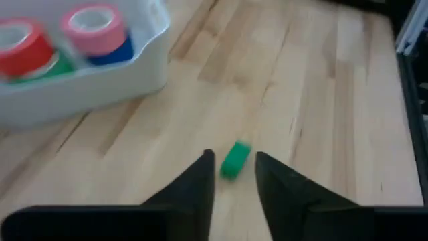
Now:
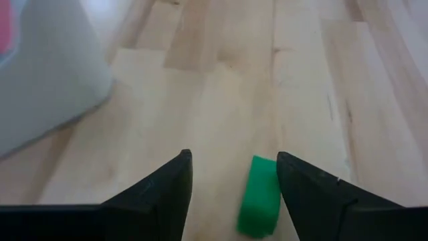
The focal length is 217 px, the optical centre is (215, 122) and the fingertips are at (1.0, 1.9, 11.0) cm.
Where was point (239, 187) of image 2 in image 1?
[225, 153]
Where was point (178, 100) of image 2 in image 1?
[202, 101]
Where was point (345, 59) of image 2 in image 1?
[311, 101]
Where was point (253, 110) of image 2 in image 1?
[245, 117]
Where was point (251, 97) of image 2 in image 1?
[246, 109]
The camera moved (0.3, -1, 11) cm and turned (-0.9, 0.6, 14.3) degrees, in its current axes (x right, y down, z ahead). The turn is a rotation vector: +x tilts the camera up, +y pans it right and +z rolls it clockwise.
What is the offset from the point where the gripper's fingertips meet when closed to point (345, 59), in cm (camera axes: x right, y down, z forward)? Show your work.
Match in image 1: (311, 101)
Lens distortion: small
Without the rotation = (311, 101) rotated by (0.9, -0.6, -14.3) degrees = (300, 75)
Disparity in x = 300 - 345 = -45 px
Pixels from centre = 300 - 215 = 85 px
Depth = (focal length * move right - pixels from centre * move ahead) / disparity = (217 * 0.3 - 85 * 11) / (-45) = (65.1 - 935) / (-45) = -869.9 / (-45) = 19.3 cm
Right of the camera = (x - centre x) * depth / focal length = (345 - 215) * 19.3 / 217 = 11.6 cm
Down from the camera = (y - centre y) * depth / focal length = (59 - 122) * 19.3 / 217 = -5.6 cm
From the fingertips = (right, down, depth) - fingertips = (11.6, -5.6, 19.3) - (1.0, 1.9, 11.0) = (10.6, -7.5, 8.3) cm
Is that point where the fingertips would close? no
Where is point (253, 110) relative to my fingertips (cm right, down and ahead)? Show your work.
Match in image 1: (245, 117)
Lens distortion: small
Without the rotation = (245, 117) rotated by (0.9, -0.6, -14.3) degrees = (240, 107)
Disparity in x = 240 - 253 = -13 px
Pixels from centre = 240 - 215 = 25 px
Depth = (focal length * move right - pixels from centre * move ahead) / disparity = (217 * 0.3 - 25 * 11) / (-13) = (65.1 - 275) / (-13) = -209.9 / (-13) = 16.1 cm
Right of the camera = (x - centre x) * depth / focal length = (253 - 215) * 16.1 / 217 = 2.8 cm
Down from the camera = (y - centre y) * depth / focal length = (110 - 122) * 16.1 / 217 = -0.9 cm
From the fingertips = (right, down, depth) - fingertips = (2.8, -0.9, 16.1) - (1.0, 1.9, 11.0) = (1.8, -2.8, 5.1) cm
Is that point where the fingertips would close? no
